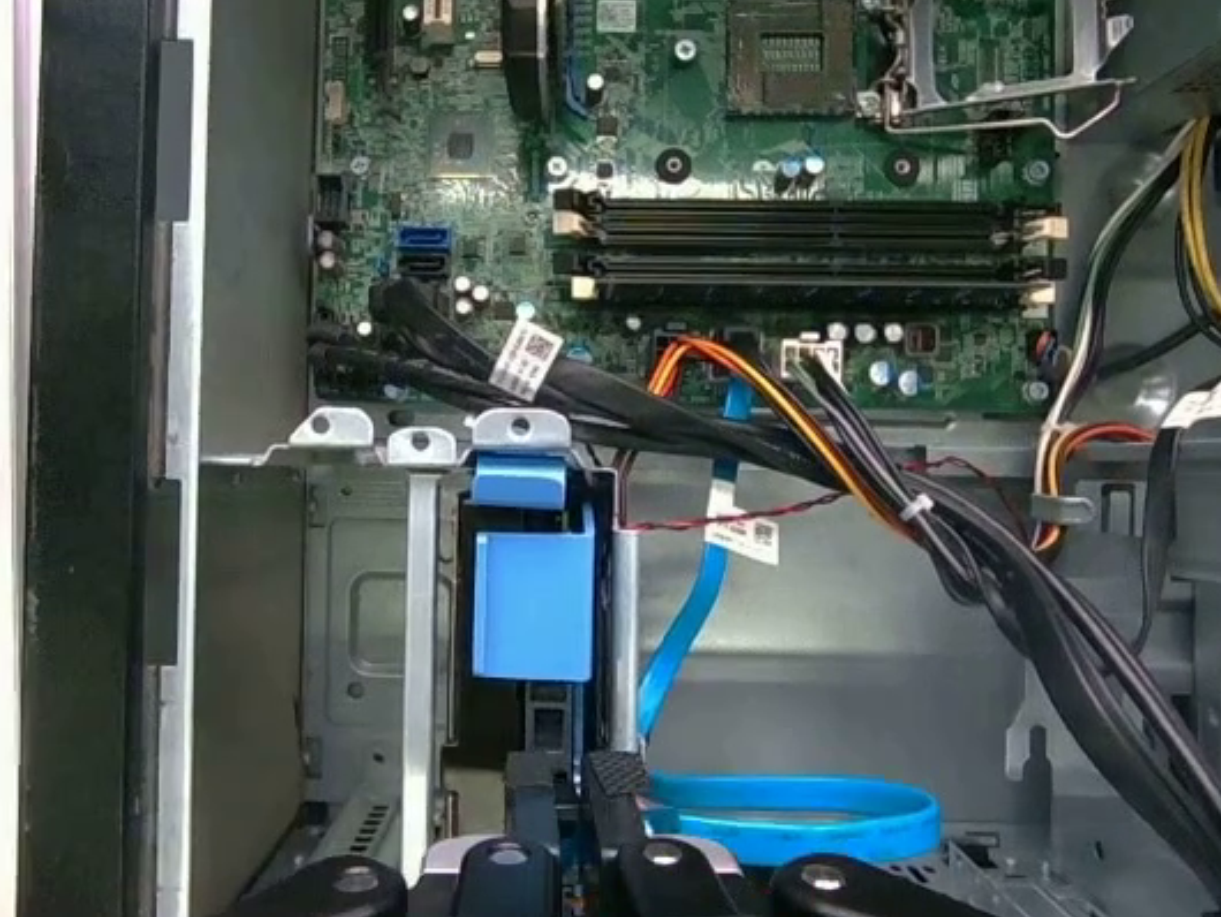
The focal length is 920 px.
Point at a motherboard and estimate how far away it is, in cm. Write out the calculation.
Position in the image: (600, 120)
Edge pixels: (319, 147), (1053, 147)
Apparent span = 1053 - 319 = 734 px
Actual span: about 24.5 cm
Depth = focal length * actual span / apparent span = 920 * 24.5 / 734 = 30.7 cm
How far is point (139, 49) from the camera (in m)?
0.153
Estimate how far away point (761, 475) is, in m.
0.267
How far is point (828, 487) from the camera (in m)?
0.257
